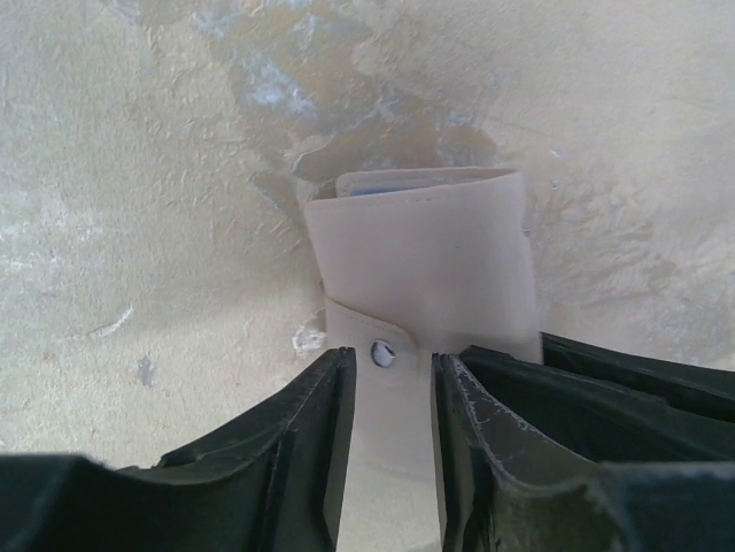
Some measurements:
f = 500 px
farther from lens, the surface at (x=525, y=327) or the surface at (x=14, y=359): The surface at (x=14, y=359)
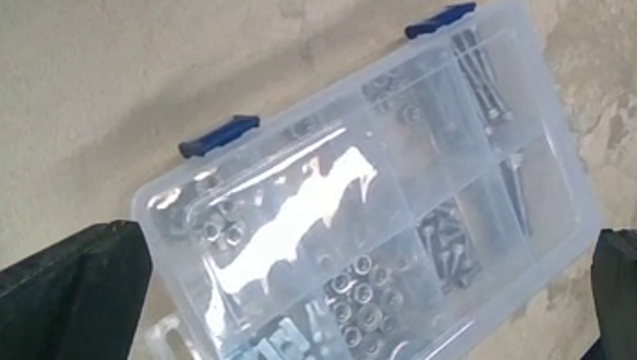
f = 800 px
farther from lens, the surface at (x=84, y=283) or the surface at (x=45, y=100): The surface at (x=45, y=100)
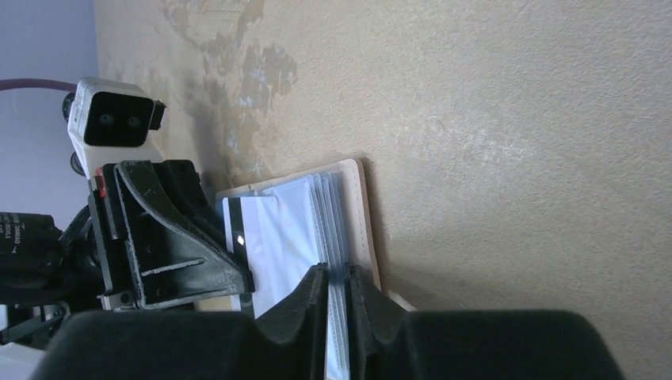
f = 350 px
farther from lens, the surface at (x=441, y=214) or the surface at (x=529, y=161): The surface at (x=441, y=214)
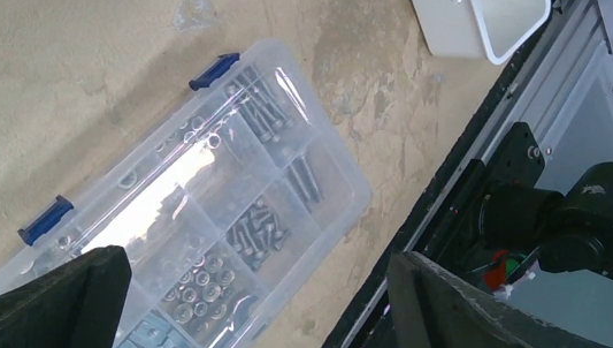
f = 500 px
farther from lens, the surface at (x=489, y=314) or the surface at (x=434, y=63): The surface at (x=434, y=63)
